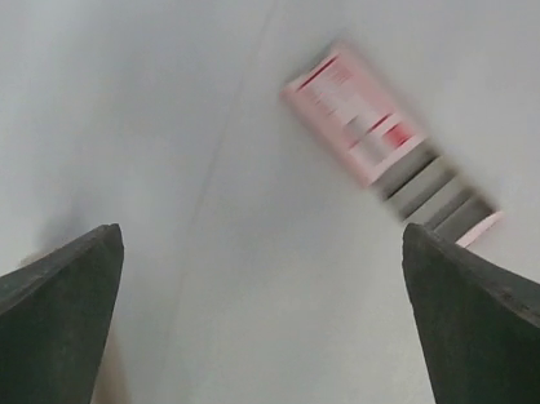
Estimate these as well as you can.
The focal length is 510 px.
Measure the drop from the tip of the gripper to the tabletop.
about 11.6 cm
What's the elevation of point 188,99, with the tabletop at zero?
about 0.0 cm
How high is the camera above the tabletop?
about 26.6 cm
